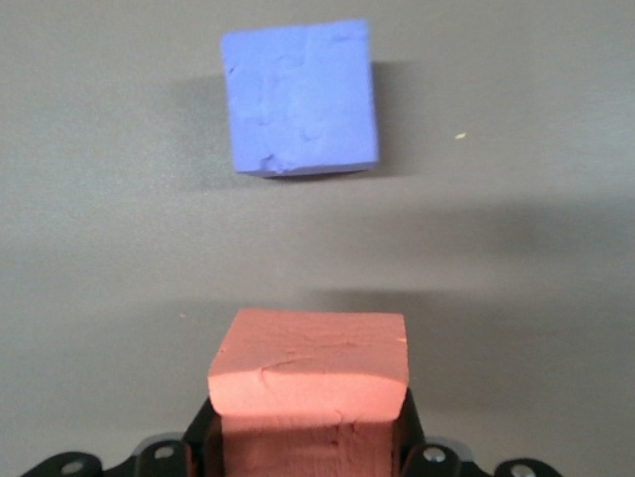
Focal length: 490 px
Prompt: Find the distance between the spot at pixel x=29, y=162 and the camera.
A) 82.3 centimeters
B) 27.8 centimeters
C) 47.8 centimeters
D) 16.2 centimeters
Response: B

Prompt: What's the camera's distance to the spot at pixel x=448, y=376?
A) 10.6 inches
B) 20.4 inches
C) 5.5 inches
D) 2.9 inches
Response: A

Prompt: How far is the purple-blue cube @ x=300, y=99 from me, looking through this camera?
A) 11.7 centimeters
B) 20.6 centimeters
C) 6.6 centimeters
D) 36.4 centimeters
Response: B

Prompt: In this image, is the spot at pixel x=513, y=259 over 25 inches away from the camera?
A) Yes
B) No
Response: B

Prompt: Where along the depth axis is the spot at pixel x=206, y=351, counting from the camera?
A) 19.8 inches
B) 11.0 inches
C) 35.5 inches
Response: B

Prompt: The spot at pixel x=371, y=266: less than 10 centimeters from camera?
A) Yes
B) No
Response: B

